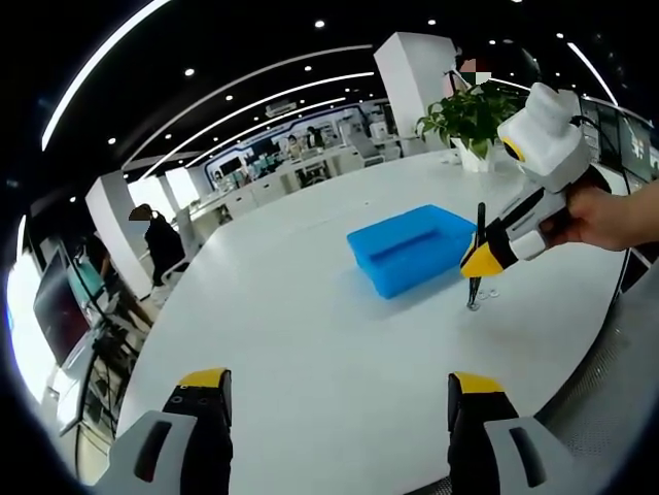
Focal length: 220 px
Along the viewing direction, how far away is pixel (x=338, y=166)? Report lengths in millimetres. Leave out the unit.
2738
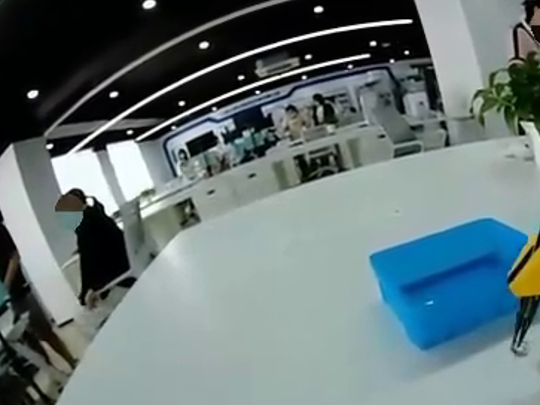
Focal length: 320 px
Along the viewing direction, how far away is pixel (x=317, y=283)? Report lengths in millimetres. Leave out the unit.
427
